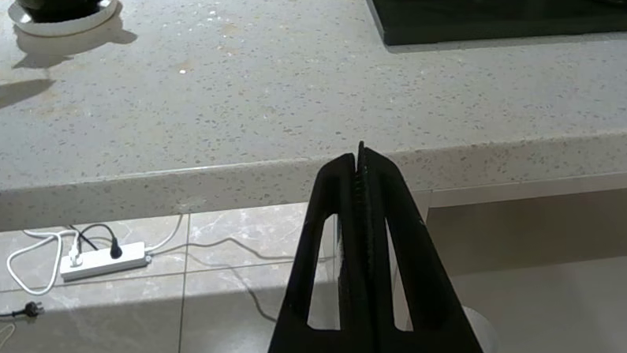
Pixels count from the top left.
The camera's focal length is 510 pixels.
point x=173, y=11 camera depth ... 0.502 m
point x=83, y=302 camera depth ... 1.280 m
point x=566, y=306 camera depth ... 0.661 m
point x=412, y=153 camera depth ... 0.330 m
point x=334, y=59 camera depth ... 0.421 m
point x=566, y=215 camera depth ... 0.771 m
